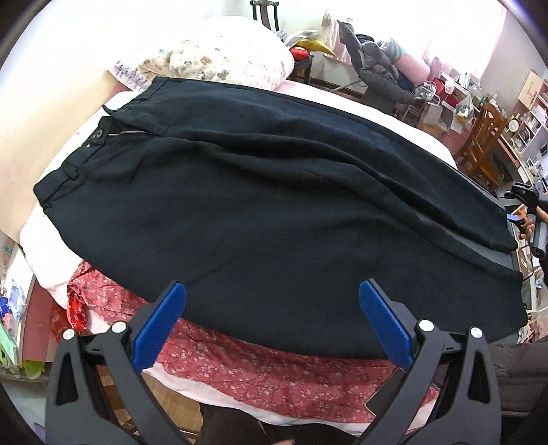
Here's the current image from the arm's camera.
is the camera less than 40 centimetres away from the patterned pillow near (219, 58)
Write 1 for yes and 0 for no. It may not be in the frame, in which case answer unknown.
0

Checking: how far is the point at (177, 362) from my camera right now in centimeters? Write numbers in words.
Thirty-three centimetres

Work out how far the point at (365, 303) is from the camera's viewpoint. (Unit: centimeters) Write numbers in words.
Eleven centimetres

